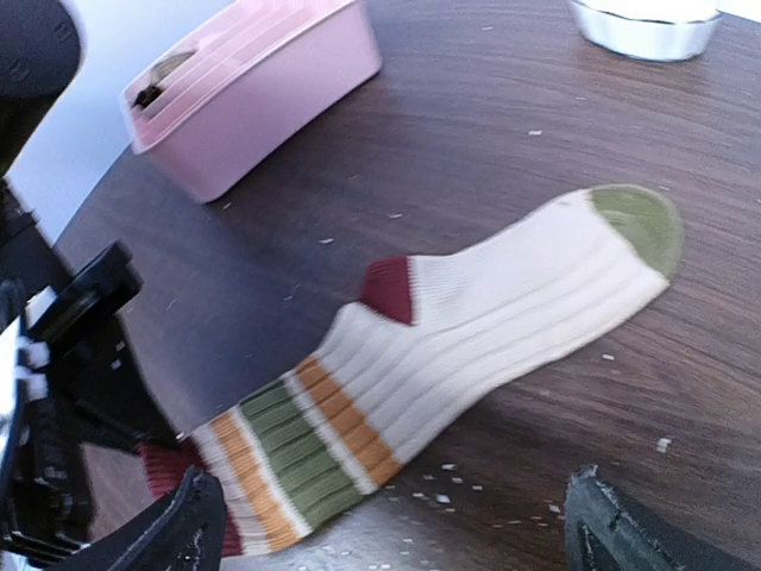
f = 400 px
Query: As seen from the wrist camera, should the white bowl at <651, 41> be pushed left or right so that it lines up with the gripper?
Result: left
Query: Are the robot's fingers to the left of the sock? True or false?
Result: True.
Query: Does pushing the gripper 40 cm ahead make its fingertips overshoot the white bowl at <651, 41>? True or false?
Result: True.
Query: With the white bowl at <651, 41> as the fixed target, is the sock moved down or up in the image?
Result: up
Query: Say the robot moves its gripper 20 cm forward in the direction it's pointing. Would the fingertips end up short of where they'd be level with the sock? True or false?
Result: False.
